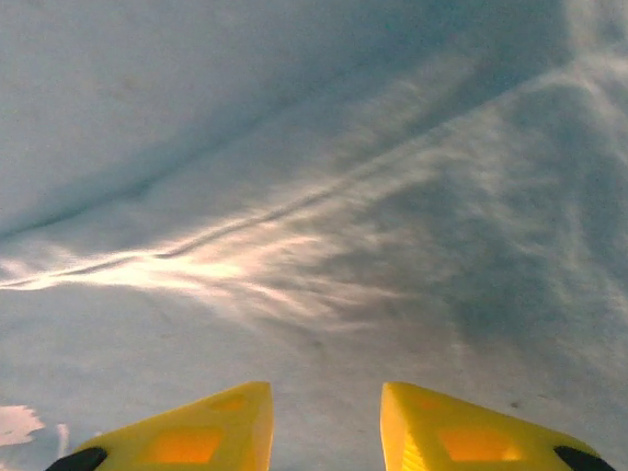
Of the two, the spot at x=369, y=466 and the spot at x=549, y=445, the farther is the spot at x=369, y=466.
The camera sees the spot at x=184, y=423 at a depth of 2.8in.
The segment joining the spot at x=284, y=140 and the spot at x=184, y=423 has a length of 2.5in.
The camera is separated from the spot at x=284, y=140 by 4.0in.
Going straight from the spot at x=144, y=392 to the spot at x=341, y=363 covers 3.6in.
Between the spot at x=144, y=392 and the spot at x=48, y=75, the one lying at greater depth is the spot at x=144, y=392.
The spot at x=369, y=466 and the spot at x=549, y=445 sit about 3.6in from each other.
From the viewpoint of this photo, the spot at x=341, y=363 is 4.9in away.
